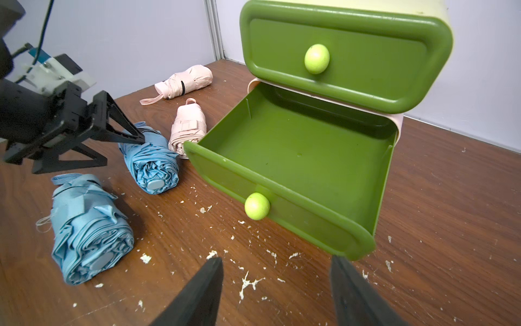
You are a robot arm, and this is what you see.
Up or down, and how much, to bring the fingers in line with the drawer seen at 389,50 in the wrist camera picture in inches? -> Up by 3.9 inches.
In the wrist cam, what up/down offset separates the end effector's pointing axis from the round green knob seen at 317,55 in inches? -> Up by 3.8 inches.
What's the left-right separation from the fingertips to the light blue umbrella seen at 93,231 in inches? -> Left by 8.0 inches.
Is the drawer seen at 389,50 on the left or right of the gripper as seen in the photo? -> Right.
